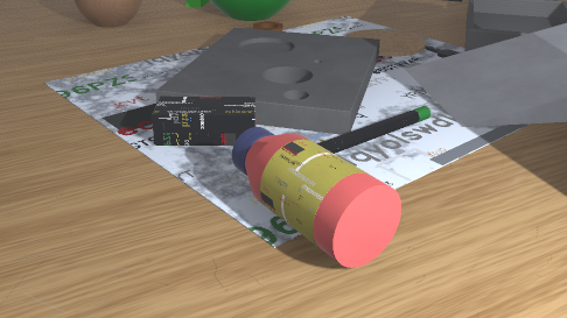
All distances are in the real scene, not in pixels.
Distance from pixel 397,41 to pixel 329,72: 0.170 m
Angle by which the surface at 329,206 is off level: 53 degrees
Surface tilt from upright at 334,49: 90 degrees
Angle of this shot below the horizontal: 27 degrees
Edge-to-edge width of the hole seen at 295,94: 0.020 m
